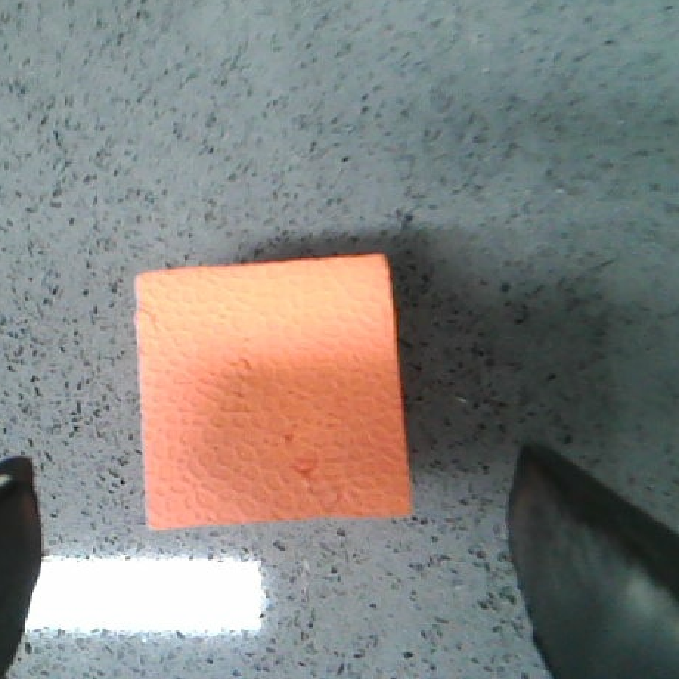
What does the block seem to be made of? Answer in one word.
Foam
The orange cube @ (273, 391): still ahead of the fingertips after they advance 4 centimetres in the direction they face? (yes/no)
yes
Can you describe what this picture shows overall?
A bright block with a pebbled texture sits on a grey speckled surface, seen from above. Dark, blurry shapes that are probably gripper fingers show at the lower left and right edges. A bright white reflection shines on the surface near the bottom left.
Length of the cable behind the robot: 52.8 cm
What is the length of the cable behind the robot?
52.8 cm
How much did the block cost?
I can't tell its price from the photo.
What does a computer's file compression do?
It makes files take up less storage space by encoding their data more efficiently.
